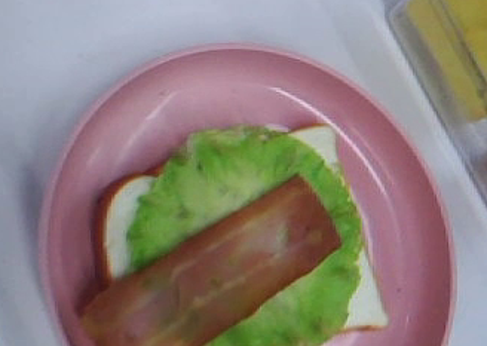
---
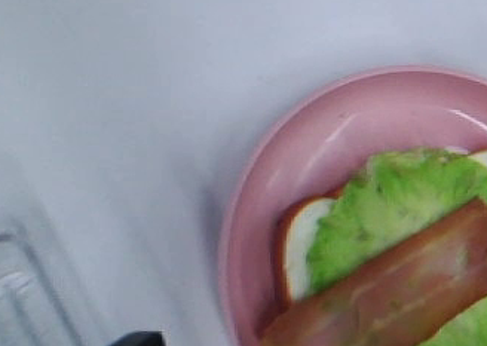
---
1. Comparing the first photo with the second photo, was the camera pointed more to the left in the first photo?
no
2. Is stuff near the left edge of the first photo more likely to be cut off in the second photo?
no
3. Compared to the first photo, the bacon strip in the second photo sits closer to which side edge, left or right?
right
